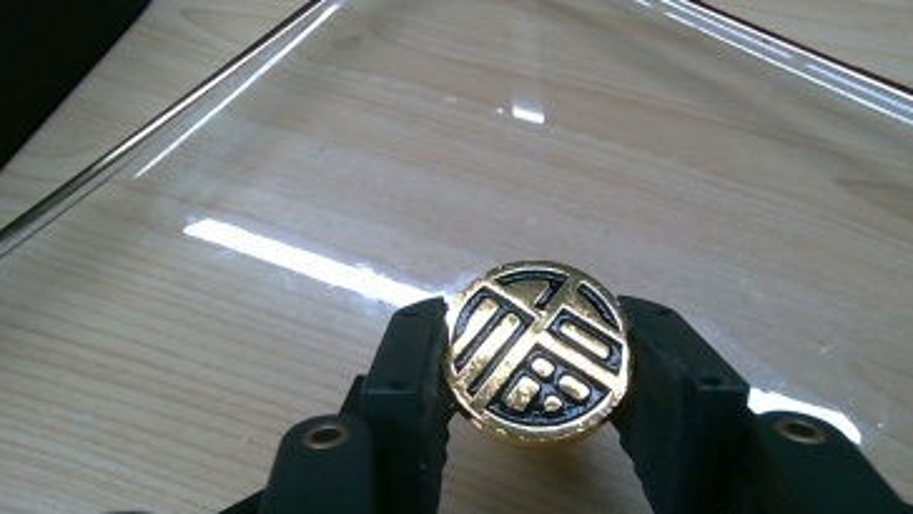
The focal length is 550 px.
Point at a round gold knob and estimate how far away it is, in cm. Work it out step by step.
Position in the image: (535, 369)
Edges: (538, 262), (538, 445)
Size in pixels = 445 - 262 = 183 px
Real size ≈ 2.8 cm
Distance from the camera = focal length × real size / size in pixels = 550 × 2.8 / 183 = 8.4 cm
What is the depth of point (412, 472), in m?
0.069
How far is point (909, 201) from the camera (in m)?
0.152
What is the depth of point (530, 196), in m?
0.154
